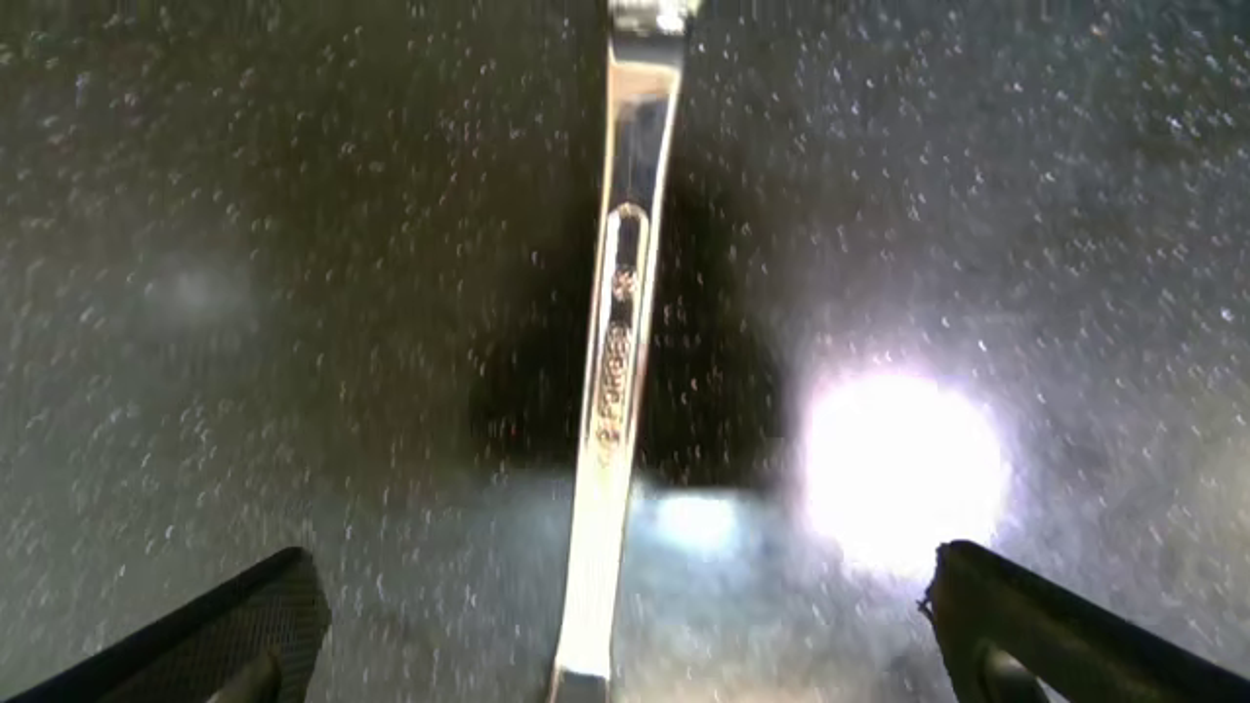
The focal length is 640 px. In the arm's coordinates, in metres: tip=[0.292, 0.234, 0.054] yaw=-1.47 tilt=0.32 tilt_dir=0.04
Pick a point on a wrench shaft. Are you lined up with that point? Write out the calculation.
Wrench shaft: at (624, 334)
Where the gripper would land: (622, 480)
Error right in the picture: about 0.000 m
Error up in the picture: about 0.033 m
Picture right, in the arm's axes = (cos(yaw), sin(yaw)) = (cos(-1.47), sin(-1.47)) = (0.101, -0.995)
Picture up, in the arm's axes = (-sin(yaw), cos(yaw)) = (0.995, 0.101)
Move = error right * picture right + error up * picture up = 0.000 * (0.101, -0.995) + 0.033 * (0.995, 0.101) = (0.033, 0.003) m
New position = tip + move = (0.292, 0.234) + (0.033, 0.003) = (0.325, 0.237) m
Distance to move = sqrt(0.033^2 + 0.003^2) = 0.033 m
Lined up (within 0.02 m)? 0.033 >= 0.02, so no
